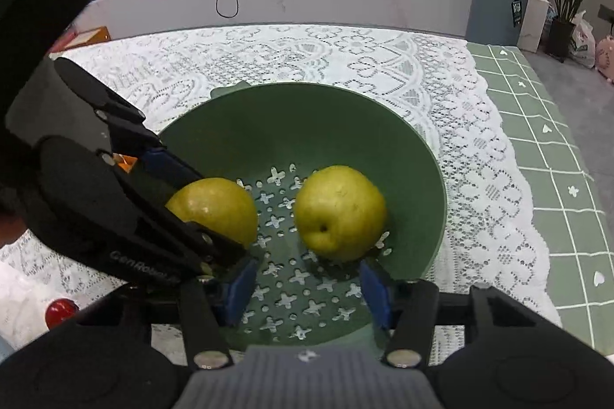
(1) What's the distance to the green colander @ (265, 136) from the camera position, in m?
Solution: It's 0.272 metres away.
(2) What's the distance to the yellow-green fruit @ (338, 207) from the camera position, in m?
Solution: It's 0.198 metres away.
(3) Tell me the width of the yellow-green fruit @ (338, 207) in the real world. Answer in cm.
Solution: Something like 5.9 centimetres.
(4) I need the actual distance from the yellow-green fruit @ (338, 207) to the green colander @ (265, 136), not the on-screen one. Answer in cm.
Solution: About 10.6 centimetres apart.
